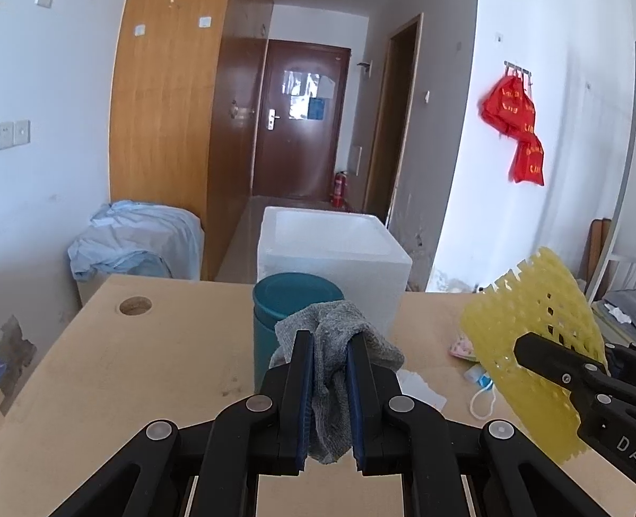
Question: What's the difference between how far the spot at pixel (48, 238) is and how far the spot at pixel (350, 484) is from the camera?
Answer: 739 mm.

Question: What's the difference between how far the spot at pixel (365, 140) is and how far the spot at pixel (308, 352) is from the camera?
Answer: 3165 mm.

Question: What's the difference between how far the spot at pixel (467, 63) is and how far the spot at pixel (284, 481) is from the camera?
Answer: 1116 mm.

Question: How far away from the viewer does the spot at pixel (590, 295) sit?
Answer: 1220 mm.

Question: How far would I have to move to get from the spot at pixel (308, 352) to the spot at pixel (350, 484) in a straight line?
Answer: 240 mm.

